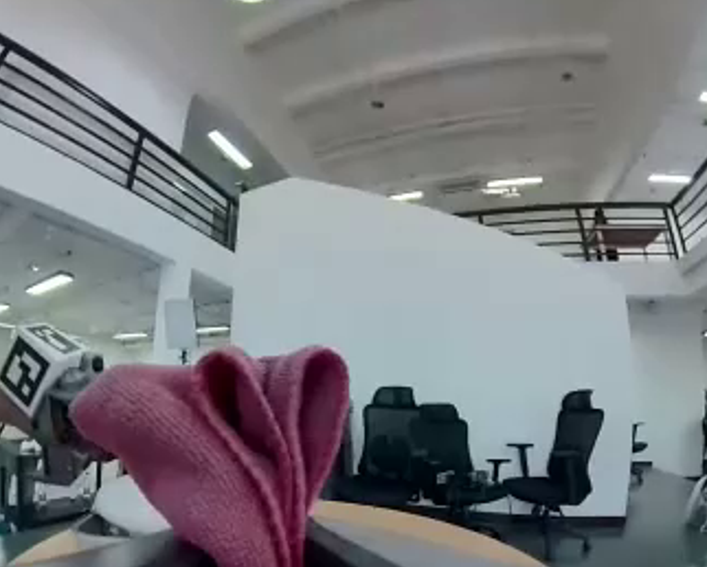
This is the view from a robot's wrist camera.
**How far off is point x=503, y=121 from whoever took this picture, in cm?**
About 633.8 cm

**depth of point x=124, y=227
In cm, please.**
About 247.1 cm

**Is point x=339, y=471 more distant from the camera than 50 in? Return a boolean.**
True

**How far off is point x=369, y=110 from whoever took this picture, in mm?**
About 6313 mm

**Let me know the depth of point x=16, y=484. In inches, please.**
About 49.8 in

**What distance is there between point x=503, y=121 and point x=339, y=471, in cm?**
About 678.8 cm

